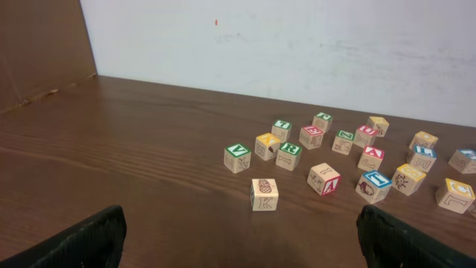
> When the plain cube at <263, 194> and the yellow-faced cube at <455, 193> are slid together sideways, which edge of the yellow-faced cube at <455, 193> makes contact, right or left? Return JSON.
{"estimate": "left"}
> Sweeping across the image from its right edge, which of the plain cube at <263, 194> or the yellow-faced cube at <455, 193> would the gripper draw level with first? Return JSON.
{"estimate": "the yellow-faced cube"}
